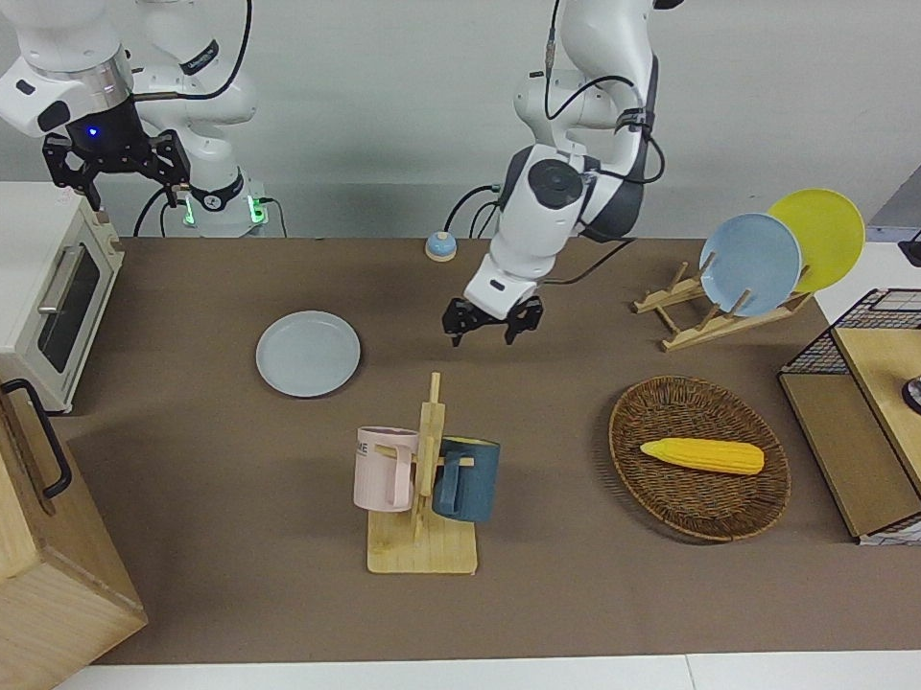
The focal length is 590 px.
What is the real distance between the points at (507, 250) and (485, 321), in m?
0.16
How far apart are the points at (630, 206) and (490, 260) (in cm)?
18.8
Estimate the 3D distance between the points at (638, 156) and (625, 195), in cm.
6.1
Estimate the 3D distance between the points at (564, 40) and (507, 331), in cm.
43.1
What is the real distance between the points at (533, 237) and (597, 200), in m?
0.11
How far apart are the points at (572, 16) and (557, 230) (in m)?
0.31
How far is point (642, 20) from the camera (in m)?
0.76
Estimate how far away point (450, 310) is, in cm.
90.0
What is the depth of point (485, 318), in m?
0.89
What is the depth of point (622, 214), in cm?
75.4
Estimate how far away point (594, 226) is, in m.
0.78
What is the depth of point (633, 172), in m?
0.76
